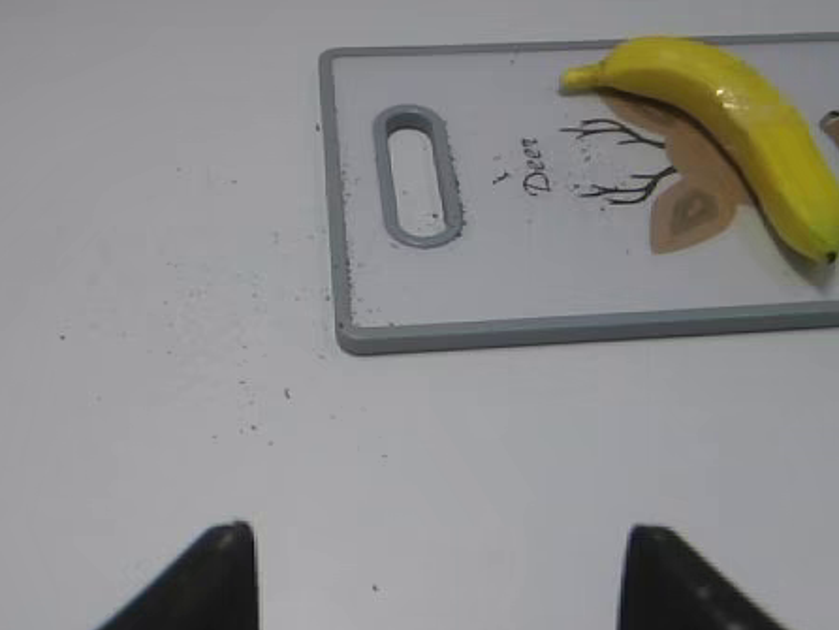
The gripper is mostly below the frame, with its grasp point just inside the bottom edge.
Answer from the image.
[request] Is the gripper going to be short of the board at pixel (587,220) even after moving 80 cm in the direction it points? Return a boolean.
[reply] False
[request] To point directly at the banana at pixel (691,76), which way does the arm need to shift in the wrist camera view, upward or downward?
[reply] Up
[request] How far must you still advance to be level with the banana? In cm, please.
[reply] 41.2 cm
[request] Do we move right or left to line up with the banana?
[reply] Right
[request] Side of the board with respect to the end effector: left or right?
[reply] Right
